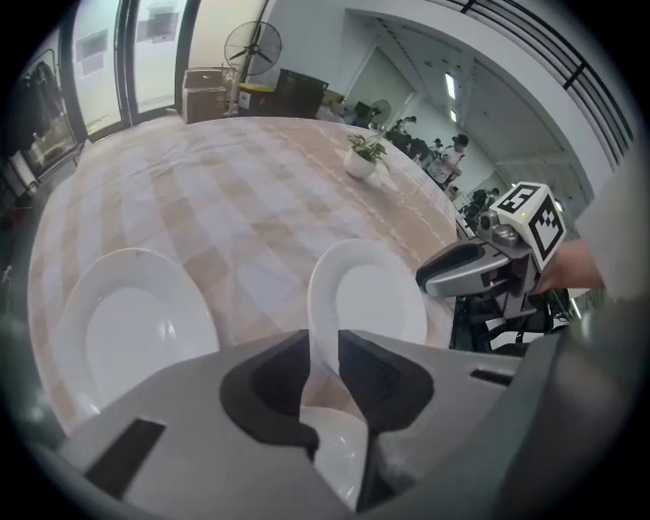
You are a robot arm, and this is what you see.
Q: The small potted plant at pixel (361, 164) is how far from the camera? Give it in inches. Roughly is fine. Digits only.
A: 10
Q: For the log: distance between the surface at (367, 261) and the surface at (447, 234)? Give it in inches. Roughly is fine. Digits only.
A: 14
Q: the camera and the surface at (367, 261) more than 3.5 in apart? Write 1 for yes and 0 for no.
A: 1
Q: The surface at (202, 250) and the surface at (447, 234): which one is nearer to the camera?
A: surface at (202, 250)
